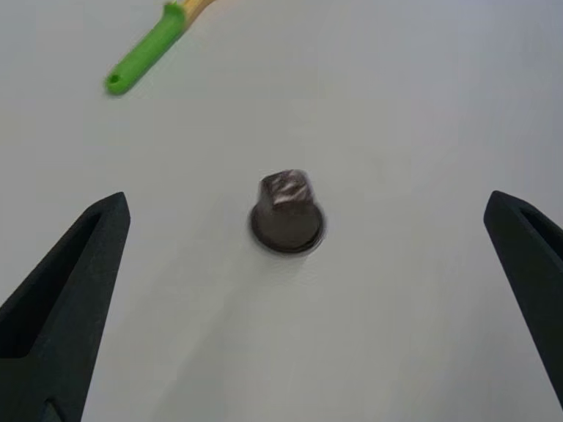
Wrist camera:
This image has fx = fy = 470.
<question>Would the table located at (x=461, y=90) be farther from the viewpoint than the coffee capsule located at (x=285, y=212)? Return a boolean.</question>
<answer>true</answer>
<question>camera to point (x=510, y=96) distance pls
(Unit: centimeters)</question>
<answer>about 27.2 centimeters</answer>
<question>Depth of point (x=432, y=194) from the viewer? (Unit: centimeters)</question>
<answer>about 23.0 centimeters</answer>
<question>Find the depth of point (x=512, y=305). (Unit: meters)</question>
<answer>about 0.193 meters</answer>
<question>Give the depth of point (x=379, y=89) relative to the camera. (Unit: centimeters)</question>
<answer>about 28.0 centimeters</answer>
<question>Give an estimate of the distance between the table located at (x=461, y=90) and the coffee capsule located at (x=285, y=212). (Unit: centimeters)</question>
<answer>about 14.7 centimeters</answer>
